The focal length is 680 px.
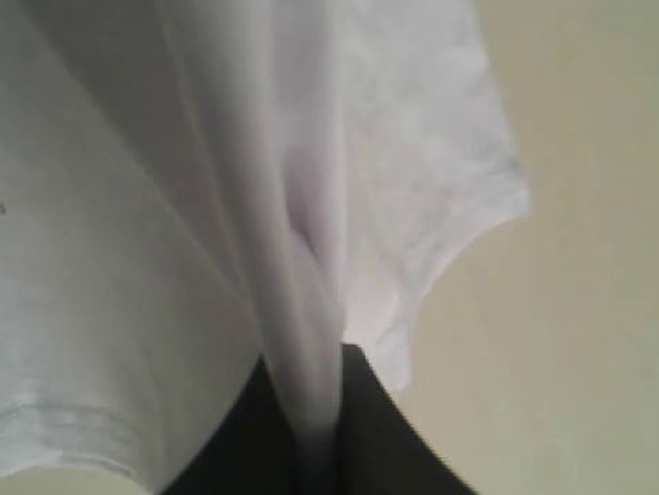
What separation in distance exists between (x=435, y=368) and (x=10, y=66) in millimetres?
205

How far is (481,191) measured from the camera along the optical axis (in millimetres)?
290

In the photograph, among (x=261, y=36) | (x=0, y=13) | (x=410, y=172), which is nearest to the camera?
(x=0, y=13)

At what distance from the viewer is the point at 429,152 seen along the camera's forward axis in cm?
27.7

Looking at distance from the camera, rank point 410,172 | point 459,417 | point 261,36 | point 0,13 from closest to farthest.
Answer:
point 0,13 < point 261,36 < point 410,172 < point 459,417

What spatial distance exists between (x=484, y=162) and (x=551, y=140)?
3.5cm

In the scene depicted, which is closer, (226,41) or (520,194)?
(226,41)

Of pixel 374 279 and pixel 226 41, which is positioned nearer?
pixel 226 41

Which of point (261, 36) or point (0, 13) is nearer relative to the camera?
point (0, 13)

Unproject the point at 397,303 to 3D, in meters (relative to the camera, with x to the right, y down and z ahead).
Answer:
(0.028, 0.023, 0.288)

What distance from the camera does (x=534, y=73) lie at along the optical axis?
28.8 cm

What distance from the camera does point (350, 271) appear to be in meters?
0.277

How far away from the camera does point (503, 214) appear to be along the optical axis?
298mm

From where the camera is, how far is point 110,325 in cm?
24.7

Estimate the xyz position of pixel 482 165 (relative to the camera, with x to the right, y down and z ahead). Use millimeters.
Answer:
(64, -34, 287)

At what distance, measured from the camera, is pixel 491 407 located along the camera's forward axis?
320 millimetres

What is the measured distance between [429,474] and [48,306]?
19.3cm

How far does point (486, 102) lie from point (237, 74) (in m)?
0.105

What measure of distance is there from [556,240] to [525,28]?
9.4 cm

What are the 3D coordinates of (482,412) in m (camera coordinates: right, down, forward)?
(0.069, 0.074, 0.319)

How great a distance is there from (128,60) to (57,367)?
0.110 metres

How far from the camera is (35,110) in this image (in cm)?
22.4

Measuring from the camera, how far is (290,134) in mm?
256
